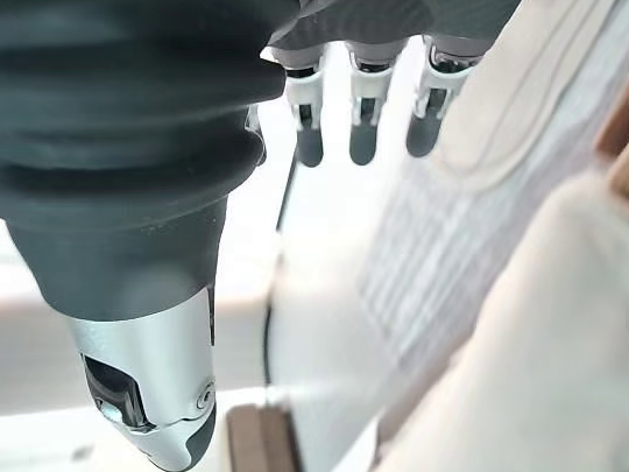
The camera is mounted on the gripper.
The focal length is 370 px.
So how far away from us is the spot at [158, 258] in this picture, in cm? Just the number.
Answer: 5.5
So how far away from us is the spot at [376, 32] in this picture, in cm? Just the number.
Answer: 11.3
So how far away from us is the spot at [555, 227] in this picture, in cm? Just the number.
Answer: 45.9
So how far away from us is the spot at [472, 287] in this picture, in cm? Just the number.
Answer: 91.0
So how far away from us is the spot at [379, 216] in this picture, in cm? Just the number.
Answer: 131.5
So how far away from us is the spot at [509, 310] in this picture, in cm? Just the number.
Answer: 42.5
